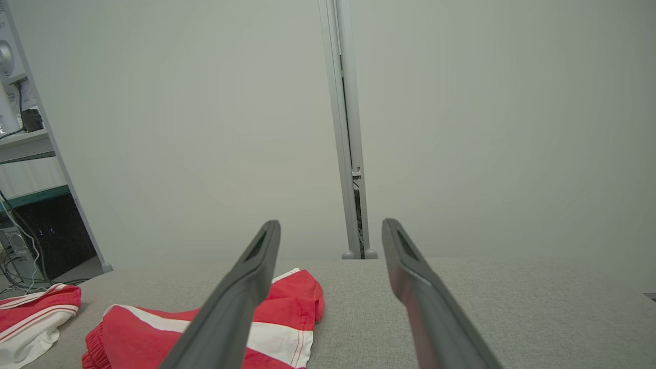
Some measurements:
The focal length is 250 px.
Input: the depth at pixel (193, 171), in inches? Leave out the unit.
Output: 31
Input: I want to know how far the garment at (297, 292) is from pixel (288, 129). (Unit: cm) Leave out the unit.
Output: 49
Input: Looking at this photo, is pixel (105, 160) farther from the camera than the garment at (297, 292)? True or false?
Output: true
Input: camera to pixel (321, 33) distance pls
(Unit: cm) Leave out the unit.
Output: 62
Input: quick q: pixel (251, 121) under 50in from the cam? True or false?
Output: true
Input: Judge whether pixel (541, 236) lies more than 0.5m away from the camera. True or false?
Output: true
